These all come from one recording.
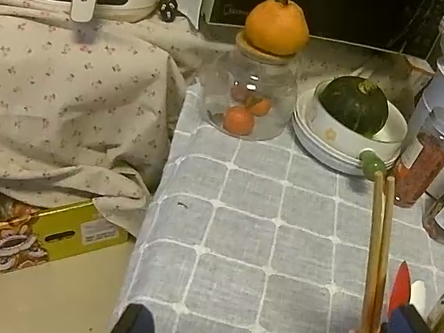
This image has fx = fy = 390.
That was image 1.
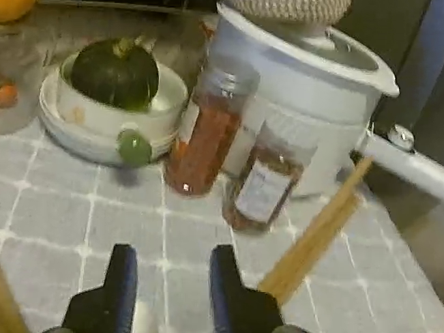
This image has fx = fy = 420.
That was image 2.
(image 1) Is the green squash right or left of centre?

Right

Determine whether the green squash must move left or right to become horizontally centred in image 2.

Right

